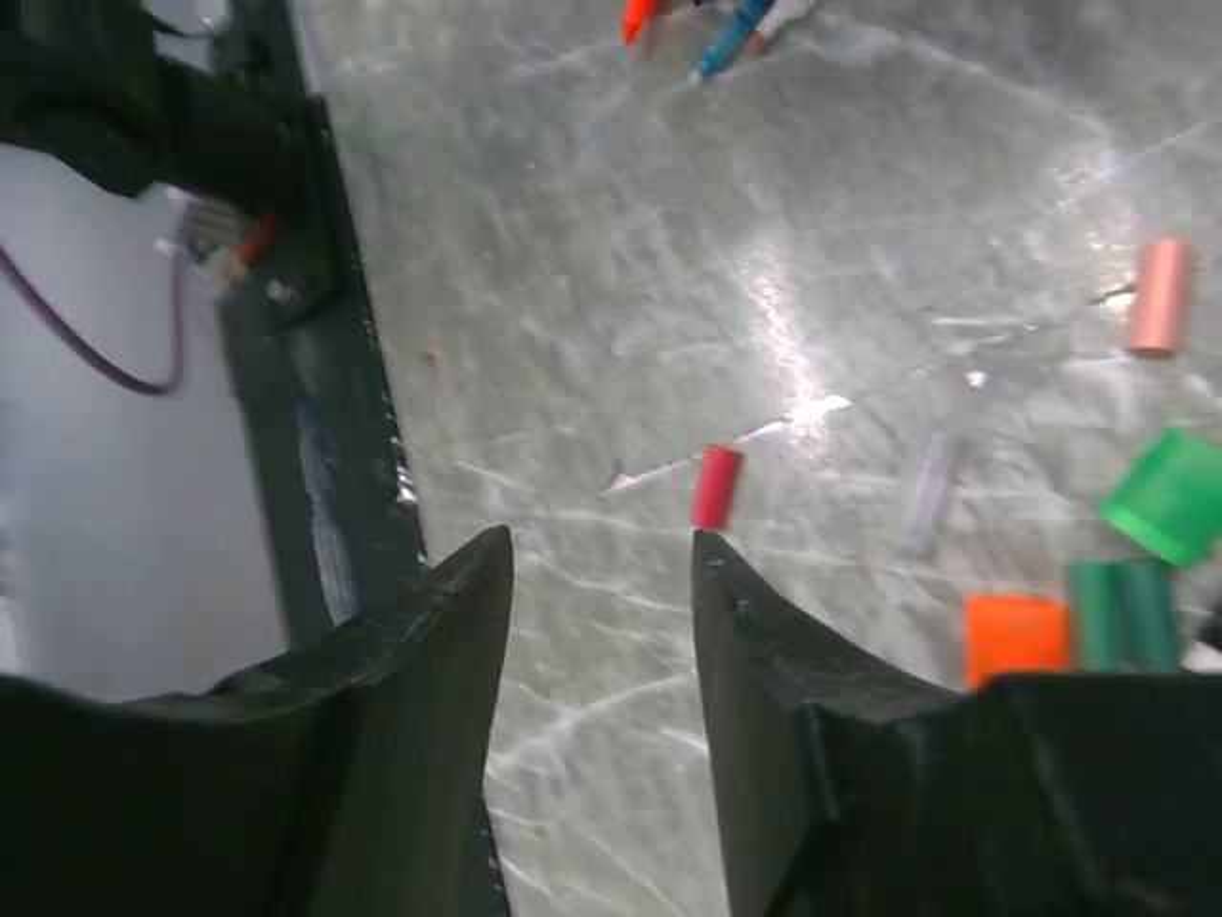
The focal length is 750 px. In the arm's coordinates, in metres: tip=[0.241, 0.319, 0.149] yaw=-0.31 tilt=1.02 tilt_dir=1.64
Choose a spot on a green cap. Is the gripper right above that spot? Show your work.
Green cap: at (1165, 505)
Spot straight below the gripper: (811, 519)
Offset right in the image ≈ 0.102 m
Offset up in the image ≈ 0.006 m
Image right, in the arm's axes = (cos(yaw), sin(yaw)) = (cos(-0.31), sin(-0.31)) = (0.952, -0.305)
Image up, in the arm's axes = (-sin(yaw), cos(yaw)) = (0.305, 0.952)
Move = offset right × image right + offset up × image up = 0.102 × (0.952, -0.305) + 0.006 × (0.305, 0.952) = (0.099, -0.025) m
Goal = tip + move = (0.241, 0.319) + (0.099, -0.025) = (0.340, 0.294) m
Length of the move = √(0.099² + (-0.025)²) = 0.102 m
Lined up (within 0.02 m)? 0.102 ≥ 0.02, so no
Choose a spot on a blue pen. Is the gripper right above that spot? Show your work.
Blue pen: at (707, 65)
Spot straight below the gripper: (811, 519)
Offset right in the image ≈ -0.036 m
Offset up in the image ≈ 0.170 m
Image right, in the arm's axes = (cos(yaw), sin(yaw)) = (cos(-0.31), sin(-0.31)) = (0.952, -0.305)
Image up, in the arm's axes = (-sin(yaw), cos(yaw)) = (0.305, 0.952)
Move = offset right × image right + offset up × image up = -0.036 × (0.952, -0.305) + 0.170 × (0.305, 0.952) = (0.018, 0.173) m
Goal = tip + move = (0.241, 0.319) + (0.018, 0.173) = (0.259, 0.492) m
Length of the move = √(0.018² + 0.173²) = 0.174 m
Lined up (within 0.02 m)? 0.174 ≥ 0.02, so no
